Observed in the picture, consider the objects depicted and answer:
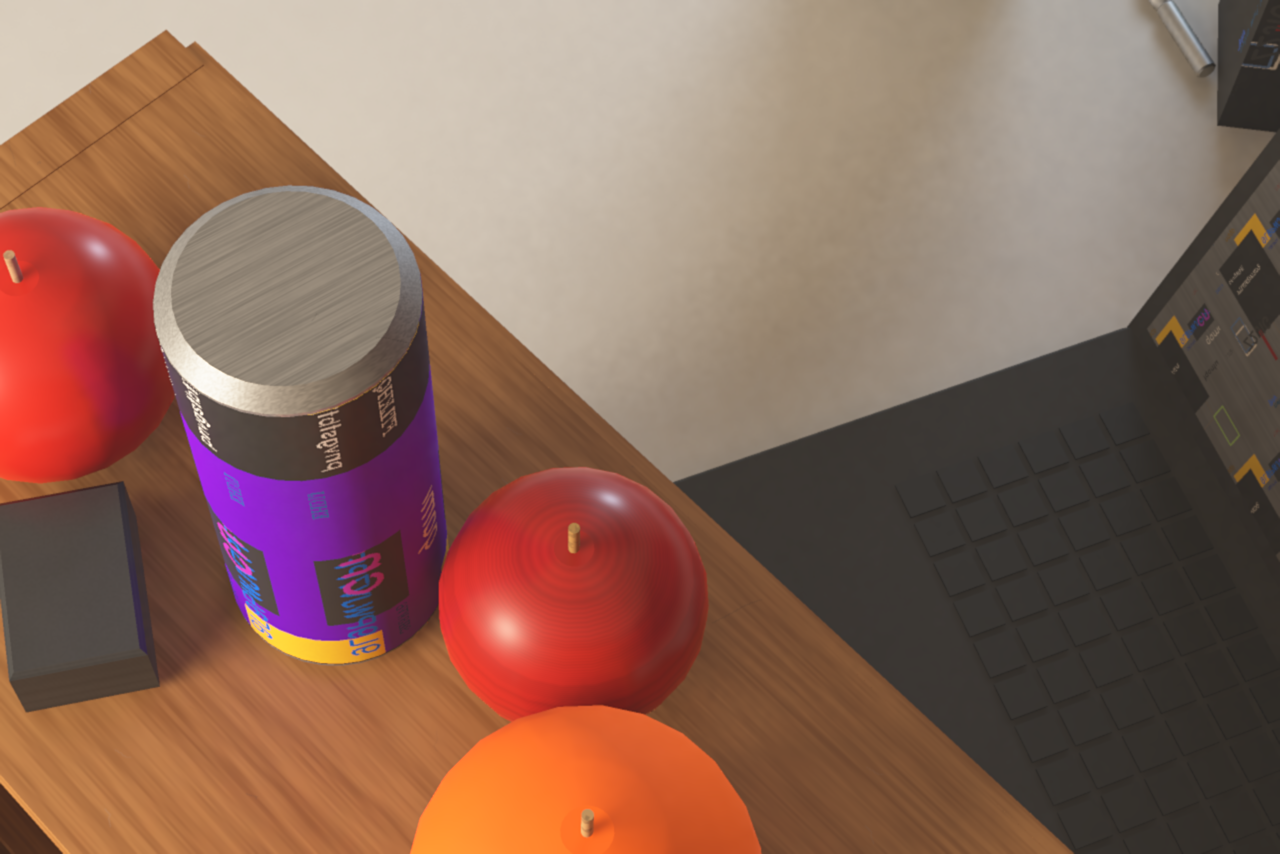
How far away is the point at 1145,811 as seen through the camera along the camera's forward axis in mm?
929

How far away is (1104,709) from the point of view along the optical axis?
95.0 centimetres

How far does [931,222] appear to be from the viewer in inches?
42.15

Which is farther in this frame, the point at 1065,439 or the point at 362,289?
the point at 1065,439

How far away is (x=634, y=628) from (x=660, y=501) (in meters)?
0.036

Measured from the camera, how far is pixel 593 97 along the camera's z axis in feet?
3.602

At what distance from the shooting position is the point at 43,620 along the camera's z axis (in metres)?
0.556

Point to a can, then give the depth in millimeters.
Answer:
(310, 417), 464 millimeters

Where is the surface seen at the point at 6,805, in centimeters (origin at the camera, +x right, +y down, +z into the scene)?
(-19.5, 11.6, 73.6)

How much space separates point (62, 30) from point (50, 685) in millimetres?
615

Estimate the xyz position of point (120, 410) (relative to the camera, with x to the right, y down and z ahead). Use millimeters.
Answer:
(-122, -4, 563)

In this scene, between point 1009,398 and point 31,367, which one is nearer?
point 31,367

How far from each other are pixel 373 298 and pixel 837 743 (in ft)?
0.571

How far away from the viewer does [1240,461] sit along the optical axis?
3.227ft

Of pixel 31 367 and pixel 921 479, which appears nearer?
pixel 31 367

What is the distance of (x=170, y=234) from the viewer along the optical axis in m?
0.634

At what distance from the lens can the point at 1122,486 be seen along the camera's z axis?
0.996 meters

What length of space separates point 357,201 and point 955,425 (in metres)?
0.559
